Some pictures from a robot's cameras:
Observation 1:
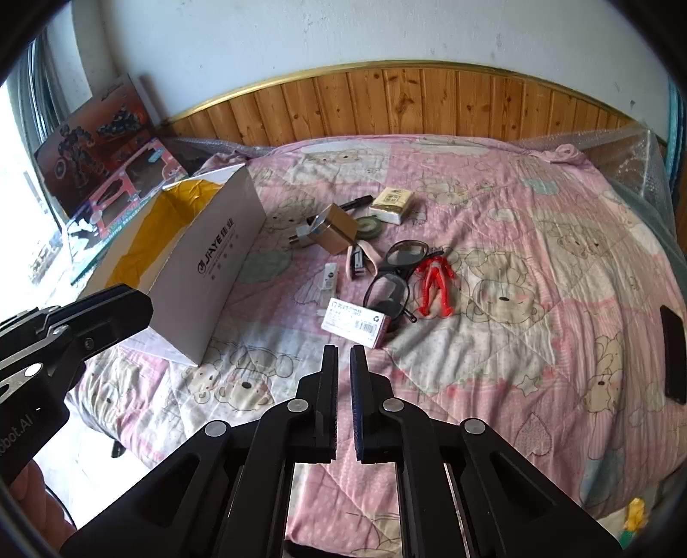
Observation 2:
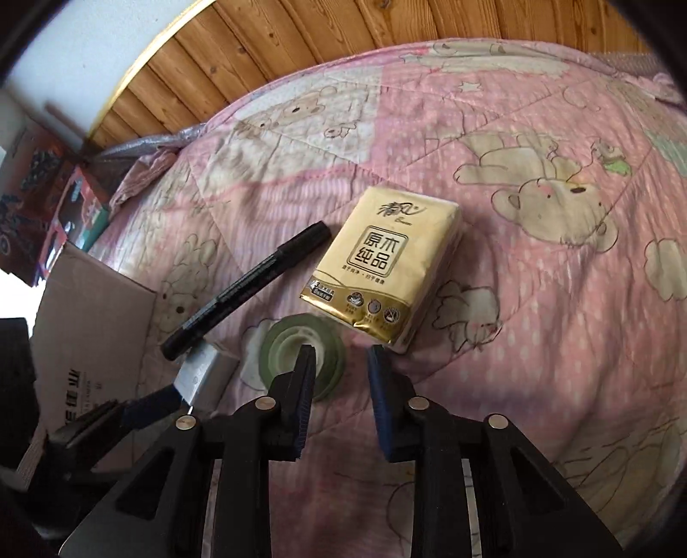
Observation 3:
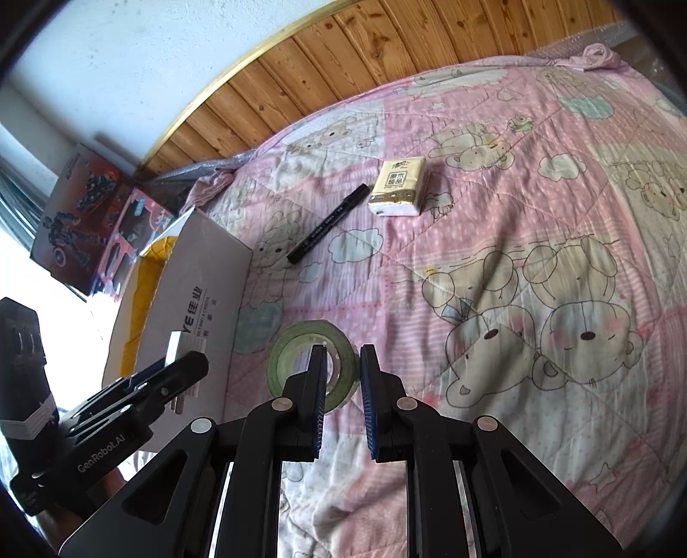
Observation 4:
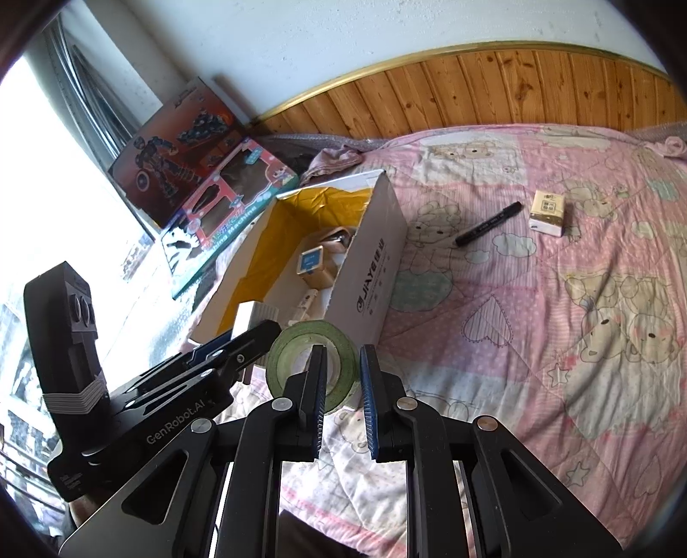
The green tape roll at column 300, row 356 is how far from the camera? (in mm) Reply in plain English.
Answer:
133 millimeters from the camera.
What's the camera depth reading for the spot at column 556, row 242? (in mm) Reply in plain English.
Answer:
Roughly 279 millimeters from the viewpoint.
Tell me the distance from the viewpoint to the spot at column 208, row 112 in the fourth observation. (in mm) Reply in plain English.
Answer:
That's 650 millimeters.
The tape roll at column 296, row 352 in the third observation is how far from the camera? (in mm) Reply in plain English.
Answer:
Estimated at 132 millimeters.
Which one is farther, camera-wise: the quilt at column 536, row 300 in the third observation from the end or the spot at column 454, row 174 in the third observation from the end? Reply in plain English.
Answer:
I think the spot at column 454, row 174 in the third observation from the end.
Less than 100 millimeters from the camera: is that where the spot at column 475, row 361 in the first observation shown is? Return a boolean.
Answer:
false
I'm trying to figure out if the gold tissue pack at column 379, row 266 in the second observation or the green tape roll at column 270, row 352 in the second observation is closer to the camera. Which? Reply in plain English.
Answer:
The gold tissue pack is nearer.
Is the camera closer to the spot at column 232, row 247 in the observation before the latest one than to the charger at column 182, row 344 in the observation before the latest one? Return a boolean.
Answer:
false
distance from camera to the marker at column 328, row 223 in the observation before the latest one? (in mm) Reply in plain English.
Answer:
That's 318 millimeters.
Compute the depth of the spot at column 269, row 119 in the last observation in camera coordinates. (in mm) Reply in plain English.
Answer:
Somewhere near 727 millimeters.
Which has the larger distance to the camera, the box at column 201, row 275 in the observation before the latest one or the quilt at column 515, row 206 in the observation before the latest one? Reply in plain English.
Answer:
That's the box.
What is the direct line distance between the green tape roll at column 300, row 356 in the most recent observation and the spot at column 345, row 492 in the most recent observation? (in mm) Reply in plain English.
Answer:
Close to 215 millimeters.
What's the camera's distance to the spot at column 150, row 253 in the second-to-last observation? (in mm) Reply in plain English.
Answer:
The camera is 396 millimeters from the spot at column 150, row 253 in the second-to-last observation.
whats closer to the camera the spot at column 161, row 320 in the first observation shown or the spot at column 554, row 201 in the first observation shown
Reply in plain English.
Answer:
The spot at column 161, row 320 in the first observation shown is nearer.
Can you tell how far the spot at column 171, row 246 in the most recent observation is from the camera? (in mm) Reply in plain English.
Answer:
Estimated at 708 millimeters.
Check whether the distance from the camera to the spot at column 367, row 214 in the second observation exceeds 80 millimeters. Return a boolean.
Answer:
true
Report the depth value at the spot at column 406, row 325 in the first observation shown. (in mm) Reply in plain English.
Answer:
The spot at column 406, row 325 in the first observation shown sits about 289 millimeters away.
